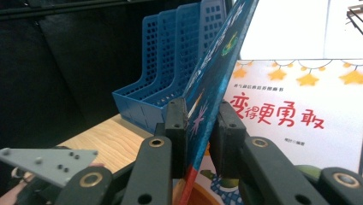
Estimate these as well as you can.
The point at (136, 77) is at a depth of 53.9 in.
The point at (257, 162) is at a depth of 2.5 in.
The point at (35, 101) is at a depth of 38.6 in.
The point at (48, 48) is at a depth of 39.5 in.
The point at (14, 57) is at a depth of 36.0 in.
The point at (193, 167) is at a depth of 3.0 in.
